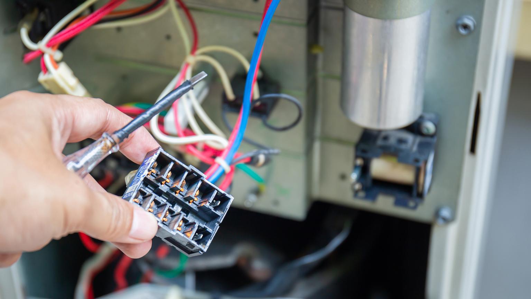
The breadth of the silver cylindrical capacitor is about 47 mm.
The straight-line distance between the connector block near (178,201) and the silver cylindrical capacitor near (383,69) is 139 mm.
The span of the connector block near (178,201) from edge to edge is 40 mm.
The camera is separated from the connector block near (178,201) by 455 mm.
